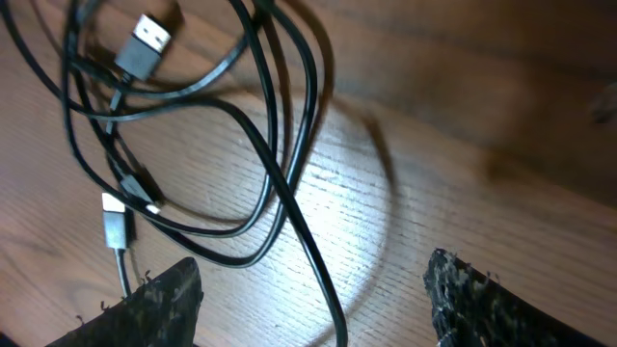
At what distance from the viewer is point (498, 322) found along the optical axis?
62mm

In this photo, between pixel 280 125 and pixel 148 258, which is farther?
pixel 148 258

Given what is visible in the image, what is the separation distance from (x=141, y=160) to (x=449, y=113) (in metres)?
0.166

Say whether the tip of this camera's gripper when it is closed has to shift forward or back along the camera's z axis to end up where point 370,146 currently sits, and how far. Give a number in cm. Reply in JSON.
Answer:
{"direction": "forward", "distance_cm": 3.4}

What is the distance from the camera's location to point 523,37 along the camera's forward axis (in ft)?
0.323

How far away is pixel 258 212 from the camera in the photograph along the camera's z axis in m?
0.158

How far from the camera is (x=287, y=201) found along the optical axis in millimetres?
124

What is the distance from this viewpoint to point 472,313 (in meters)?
0.072

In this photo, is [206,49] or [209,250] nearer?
[206,49]

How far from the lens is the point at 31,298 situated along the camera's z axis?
1.010 feet

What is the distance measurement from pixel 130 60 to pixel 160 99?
22 millimetres

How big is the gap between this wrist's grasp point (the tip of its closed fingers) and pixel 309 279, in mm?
71

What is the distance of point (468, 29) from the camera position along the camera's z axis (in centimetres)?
10.3

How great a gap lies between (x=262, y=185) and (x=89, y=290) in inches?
8.30

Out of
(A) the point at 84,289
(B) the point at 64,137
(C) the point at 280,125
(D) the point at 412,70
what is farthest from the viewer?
(A) the point at 84,289

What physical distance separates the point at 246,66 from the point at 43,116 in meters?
0.163

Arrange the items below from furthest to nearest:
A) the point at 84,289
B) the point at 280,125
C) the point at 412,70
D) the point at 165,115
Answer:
1. the point at 84,289
2. the point at 165,115
3. the point at 280,125
4. the point at 412,70

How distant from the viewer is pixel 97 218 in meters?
0.220

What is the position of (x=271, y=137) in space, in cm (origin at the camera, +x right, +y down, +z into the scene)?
(-1.5, -1.6, 14.1)

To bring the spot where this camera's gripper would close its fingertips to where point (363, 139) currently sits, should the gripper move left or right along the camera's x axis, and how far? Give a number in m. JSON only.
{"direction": "right", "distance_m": 0.024}

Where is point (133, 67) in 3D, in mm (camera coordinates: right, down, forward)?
(-84, -51, 152)

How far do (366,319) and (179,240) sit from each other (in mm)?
118

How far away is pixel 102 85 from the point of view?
0.578ft

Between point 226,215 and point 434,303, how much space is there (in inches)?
4.52

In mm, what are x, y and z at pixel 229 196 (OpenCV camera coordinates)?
(-40, 13, 166)

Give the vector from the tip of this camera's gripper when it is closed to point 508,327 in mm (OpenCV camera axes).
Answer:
(39, -5, -36)

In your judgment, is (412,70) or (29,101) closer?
(412,70)
